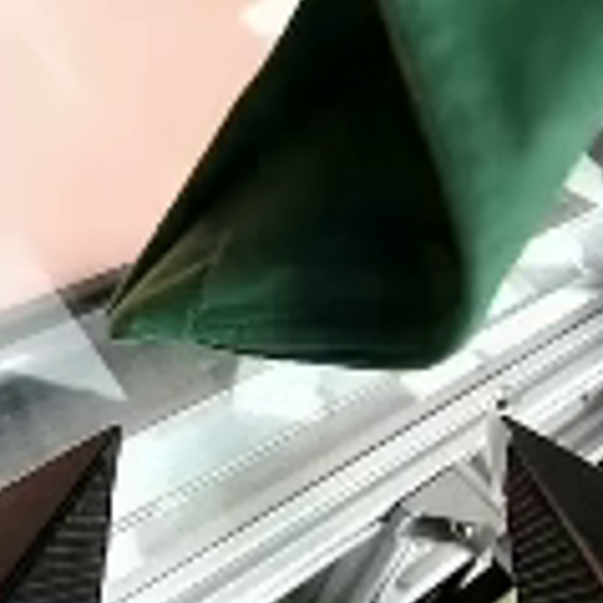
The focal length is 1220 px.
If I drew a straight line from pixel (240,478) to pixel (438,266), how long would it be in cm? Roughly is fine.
They're about 19 centimeters apart.
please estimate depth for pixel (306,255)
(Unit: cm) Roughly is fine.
Estimated at 20 centimeters.
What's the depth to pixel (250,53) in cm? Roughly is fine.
It's 29 centimeters away.
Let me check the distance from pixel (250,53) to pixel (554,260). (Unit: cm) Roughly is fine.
It comes to 17 centimeters.
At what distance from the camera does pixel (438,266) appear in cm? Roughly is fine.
Approximately 19 centimeters.
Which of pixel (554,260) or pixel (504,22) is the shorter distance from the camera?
Going with pixel (504,22).
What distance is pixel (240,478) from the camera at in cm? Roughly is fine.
Around 37 centimeters.
